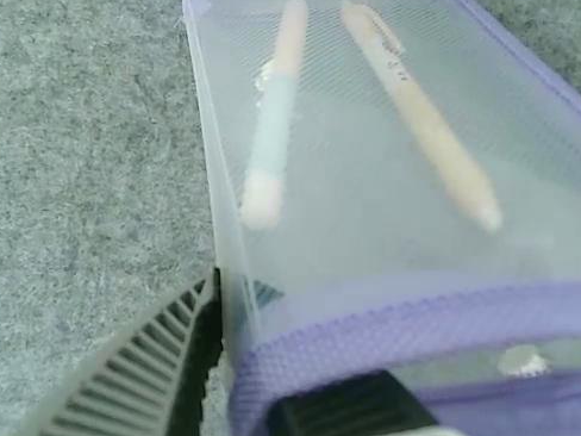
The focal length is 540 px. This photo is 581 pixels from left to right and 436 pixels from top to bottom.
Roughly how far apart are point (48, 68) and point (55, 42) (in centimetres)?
1.3

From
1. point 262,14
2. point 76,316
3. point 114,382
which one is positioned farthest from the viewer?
point 76,316

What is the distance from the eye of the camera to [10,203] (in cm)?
24.6

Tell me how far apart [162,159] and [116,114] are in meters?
0.030

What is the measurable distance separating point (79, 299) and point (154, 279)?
0.036 metres

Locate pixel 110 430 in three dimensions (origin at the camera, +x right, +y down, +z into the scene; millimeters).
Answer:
(-26, 31, 79)

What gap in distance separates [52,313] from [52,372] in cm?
2.8

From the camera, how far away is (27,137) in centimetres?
24.4

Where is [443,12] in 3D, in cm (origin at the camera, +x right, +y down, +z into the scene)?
(7.1, -9.5, 25.1)

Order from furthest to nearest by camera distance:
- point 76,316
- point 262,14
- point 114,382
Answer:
point 76,316
point 262,14
point 114,382

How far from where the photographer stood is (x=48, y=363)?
0.255 meters

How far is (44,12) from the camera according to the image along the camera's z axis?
24.1 centimetres

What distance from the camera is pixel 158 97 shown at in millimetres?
251

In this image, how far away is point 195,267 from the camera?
25.9cm

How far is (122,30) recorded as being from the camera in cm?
24.6

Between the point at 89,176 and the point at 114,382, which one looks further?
the point at 89,176

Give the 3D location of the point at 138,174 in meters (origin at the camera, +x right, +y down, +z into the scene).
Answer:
(-0.072, -0.021, 0.253)

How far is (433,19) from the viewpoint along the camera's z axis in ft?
0.806

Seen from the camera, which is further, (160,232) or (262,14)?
(160,232)

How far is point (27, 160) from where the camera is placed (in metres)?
0.245

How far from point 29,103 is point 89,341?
0.116m

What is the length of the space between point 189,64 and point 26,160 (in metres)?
0.088

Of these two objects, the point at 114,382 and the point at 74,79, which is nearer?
the point at 114,382
